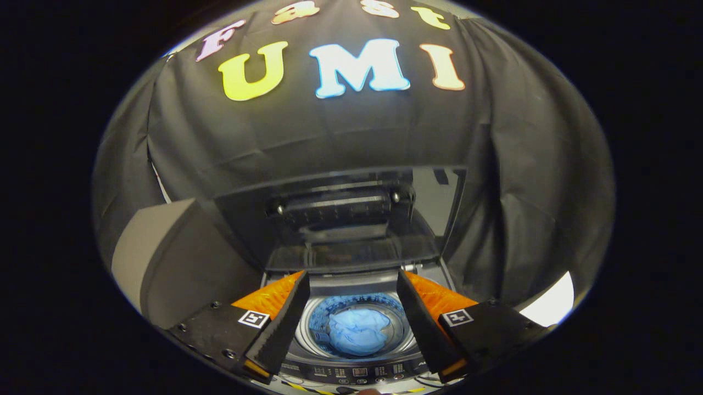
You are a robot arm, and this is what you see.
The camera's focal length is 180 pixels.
### Could you tell me how far apart the black cloth wall seen at (329, 137) and point (363, 99) really are? Tell me briefly.
approx 223 mm

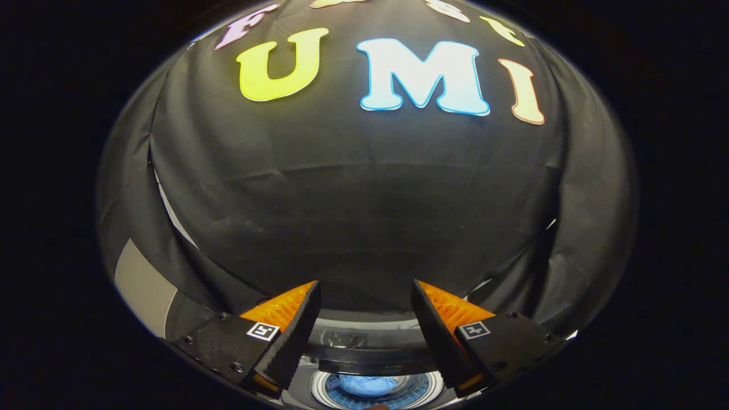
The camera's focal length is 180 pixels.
### Could you tell me how far apart point (297, 154) and the black cloth wall seen at (353, 210) really are? Tell me briefly.
approx 279 mm

